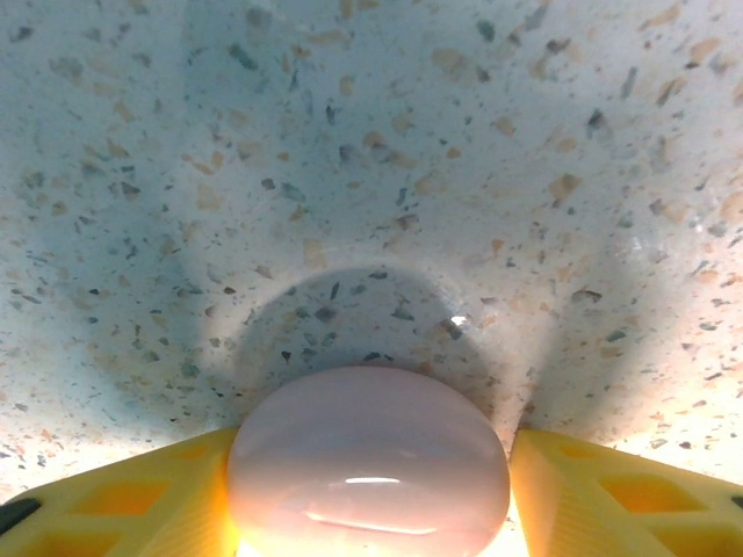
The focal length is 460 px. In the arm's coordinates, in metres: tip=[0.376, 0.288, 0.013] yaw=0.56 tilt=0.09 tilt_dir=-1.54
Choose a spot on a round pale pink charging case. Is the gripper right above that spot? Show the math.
Round pale pink charging case: at (360, 461)
Where the gripper would land: (379, 451)
Gap right in the image ≈ -0.002 m
Gap up in the image ≈ 0.019 m, ignoring height (the point only appears below the landing spot because of the viewpoint)
Image right, in the arm's axes = (cos(yaw), sin(yaw)) = (cos(0.56), sin(0.56)) = (0.847, 0.531)
Image up, in the arm's axes = (-sin(yaw), cos(yaw)) = (-0.531, 0.847)
Move = gap right × image right + gap up × image up = -0.002 × (0.847, 0.531) + 0.019 × (-0.531, 0.847) = (-0.012, 0.015) m
New position = tip + move = (0.376, 0.288) + (-0.012, 0.015) = (0.364, 0.303) m
Length of the move = √((-0.012)² + 0.015²) = 0.019 m
Lined up (within 0.02 m)? 0.019 < 0.02, so yes
